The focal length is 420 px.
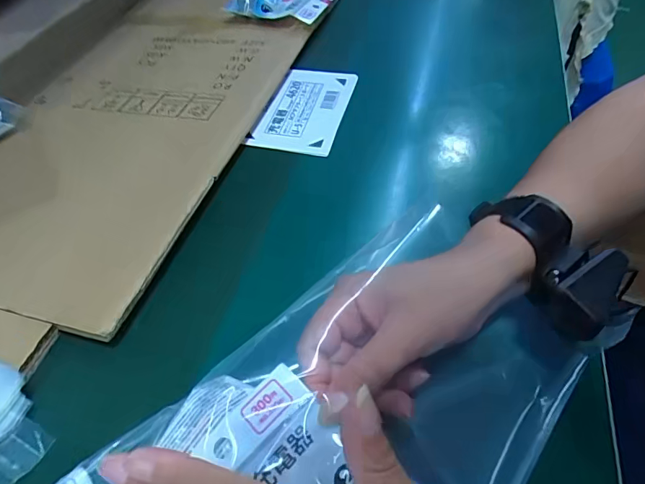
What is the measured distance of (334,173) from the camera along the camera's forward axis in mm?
1234

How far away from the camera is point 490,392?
27.3cm

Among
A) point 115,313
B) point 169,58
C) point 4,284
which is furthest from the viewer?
point 169,58

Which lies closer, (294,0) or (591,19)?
(294,0)

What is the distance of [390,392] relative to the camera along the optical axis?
234 mm

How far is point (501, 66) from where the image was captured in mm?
979

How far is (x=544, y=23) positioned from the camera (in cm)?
84.2

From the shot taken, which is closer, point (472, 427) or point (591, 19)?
point (472, 427)

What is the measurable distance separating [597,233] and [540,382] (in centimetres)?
11.8

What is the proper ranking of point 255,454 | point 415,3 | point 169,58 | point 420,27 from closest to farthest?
point 255,454, point 169,58, point 415,3, point 420,27

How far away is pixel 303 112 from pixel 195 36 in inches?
9.06

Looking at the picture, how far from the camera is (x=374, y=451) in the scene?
0.159 m

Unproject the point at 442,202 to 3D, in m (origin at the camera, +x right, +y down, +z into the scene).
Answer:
(0.379, -0.124, 1.325)

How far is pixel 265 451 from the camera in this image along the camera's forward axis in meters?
0.209

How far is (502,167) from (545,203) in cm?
111.6

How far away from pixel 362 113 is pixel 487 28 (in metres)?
0.398

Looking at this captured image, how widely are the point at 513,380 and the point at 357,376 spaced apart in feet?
0.404

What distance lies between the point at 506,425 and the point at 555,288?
0.292ft

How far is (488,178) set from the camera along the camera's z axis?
1.328 metres

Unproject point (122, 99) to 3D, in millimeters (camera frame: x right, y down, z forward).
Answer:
(-233, -166, 488)

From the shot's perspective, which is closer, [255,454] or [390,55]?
[255,454]

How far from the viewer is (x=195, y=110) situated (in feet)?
1.494

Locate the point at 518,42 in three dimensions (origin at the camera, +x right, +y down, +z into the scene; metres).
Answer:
(0.419, -0.427, 0.898)
